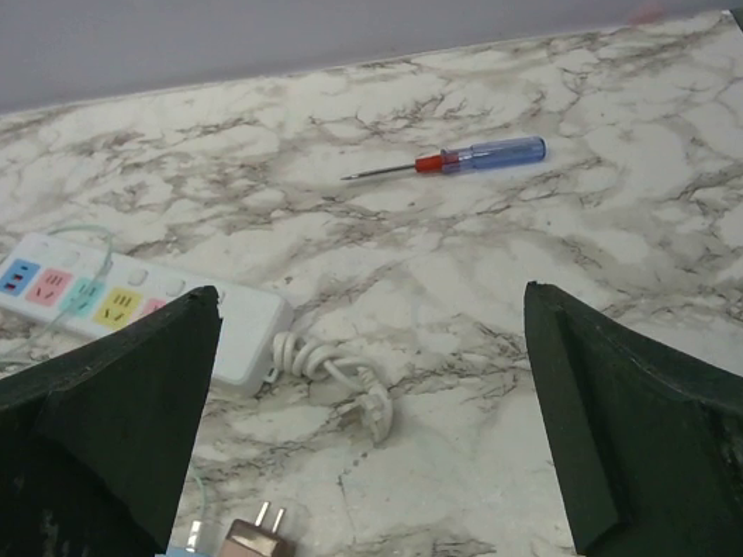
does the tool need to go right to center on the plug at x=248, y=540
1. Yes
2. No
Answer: 2. No
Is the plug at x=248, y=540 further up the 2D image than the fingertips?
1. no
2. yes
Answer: 1. no
